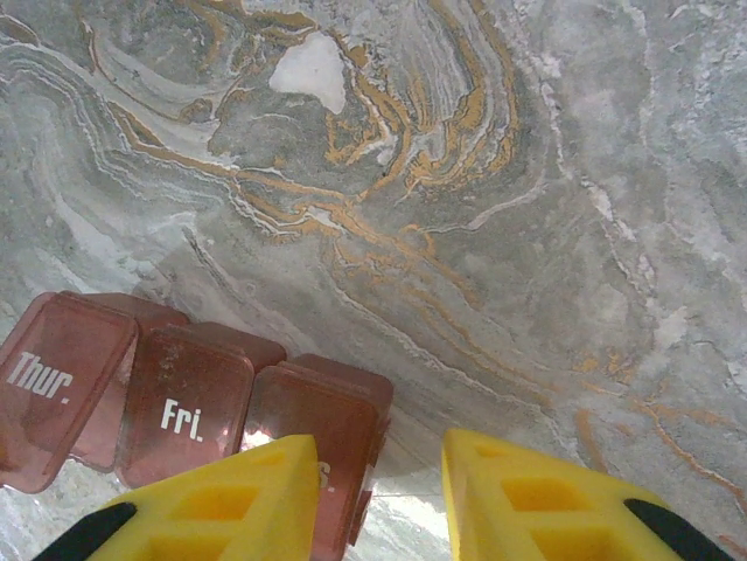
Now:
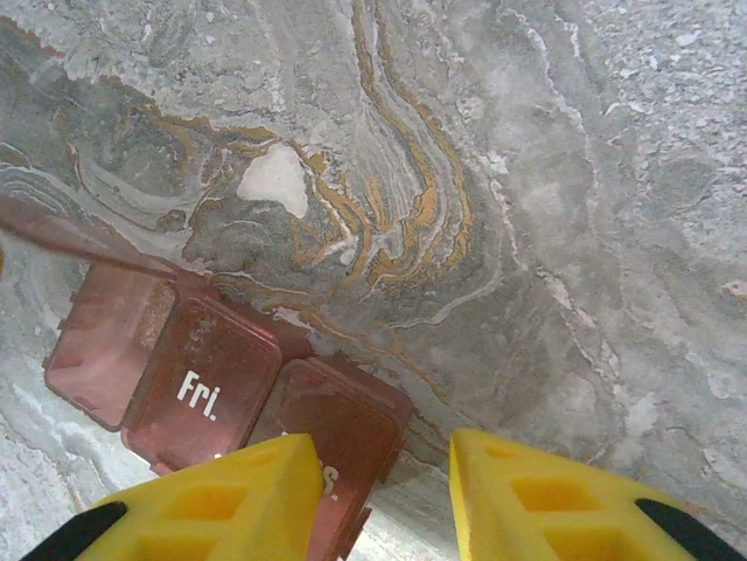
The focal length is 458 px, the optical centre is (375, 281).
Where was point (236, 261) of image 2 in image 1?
[265, 156]
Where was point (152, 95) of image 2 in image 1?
out of view
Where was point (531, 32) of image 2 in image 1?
out of view
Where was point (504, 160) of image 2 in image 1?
[558, 63]
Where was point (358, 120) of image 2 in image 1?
[405, 11]
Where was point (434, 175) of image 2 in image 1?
[483, 75]
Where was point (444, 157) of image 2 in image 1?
[494, 56]
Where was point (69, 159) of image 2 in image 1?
[83, 38]
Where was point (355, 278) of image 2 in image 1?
[392, 180]
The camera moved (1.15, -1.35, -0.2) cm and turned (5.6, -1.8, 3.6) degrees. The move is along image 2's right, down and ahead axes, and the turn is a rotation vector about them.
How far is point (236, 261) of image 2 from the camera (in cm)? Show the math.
Match in image 1: (265, 156)
Lens distortion: small
Corrected for the turn = (265, 156) rotated by (-5.6, 1.8, -3.6) degrees = (276, 210)
Disparity in y = 210 − 261 = -51 px
Pixels from centre = 210 − 281 = -71 px
Depth = (focal length × move down − pixels from centre × move ahead) ÷ disparity = (458 × (-1.35) − (-71) × (-0.2)) ÷ (-51) = (-618.3 − 14.2) ÷ (-51) = -632.5 ÷ (-51) = 12.4 cm
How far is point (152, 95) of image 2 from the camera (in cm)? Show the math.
Match in image 1: out of view, so can't triangulate
Estimated depth ≈ 13.4 cm
